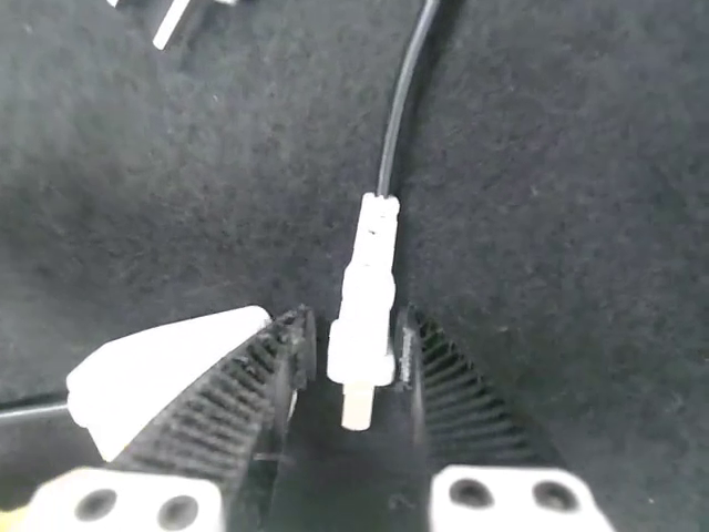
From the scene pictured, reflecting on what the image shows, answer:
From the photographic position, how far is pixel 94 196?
12.3cm

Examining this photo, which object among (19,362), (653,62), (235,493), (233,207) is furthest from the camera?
(19,362)

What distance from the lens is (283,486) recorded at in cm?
14.4

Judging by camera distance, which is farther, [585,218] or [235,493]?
[585,218]

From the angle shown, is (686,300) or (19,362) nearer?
(686,300)

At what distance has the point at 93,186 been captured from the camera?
122mm

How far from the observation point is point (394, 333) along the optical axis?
0.122 meters

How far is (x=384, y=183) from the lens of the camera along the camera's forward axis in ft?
0.363

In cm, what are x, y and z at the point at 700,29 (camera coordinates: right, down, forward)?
(6.8, -4.4, 9.6)

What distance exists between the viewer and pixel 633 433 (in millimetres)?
124

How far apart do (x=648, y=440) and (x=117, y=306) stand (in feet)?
0.454

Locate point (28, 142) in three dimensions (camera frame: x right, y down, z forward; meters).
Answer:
(-0.077, -0.028, 0.121)

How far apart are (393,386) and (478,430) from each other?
0.135 ft

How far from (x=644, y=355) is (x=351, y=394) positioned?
0.069 metres

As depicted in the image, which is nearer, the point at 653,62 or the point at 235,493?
the point at 235,493

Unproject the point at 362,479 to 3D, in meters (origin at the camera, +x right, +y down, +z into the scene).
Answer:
(0.004, 0.061, 0.139)

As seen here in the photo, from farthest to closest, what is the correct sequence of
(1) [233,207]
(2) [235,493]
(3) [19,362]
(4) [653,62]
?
(3) [19,362] > (1) [233,207] > (4) [653,62] > (2) [235,493]

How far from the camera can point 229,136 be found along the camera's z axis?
114 millimetres

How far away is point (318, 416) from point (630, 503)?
8.4cm

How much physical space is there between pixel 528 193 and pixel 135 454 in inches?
3.61

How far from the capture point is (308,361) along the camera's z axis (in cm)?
12.3

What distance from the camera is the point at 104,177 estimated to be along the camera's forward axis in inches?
4.78

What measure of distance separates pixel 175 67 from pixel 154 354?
6.8 cm
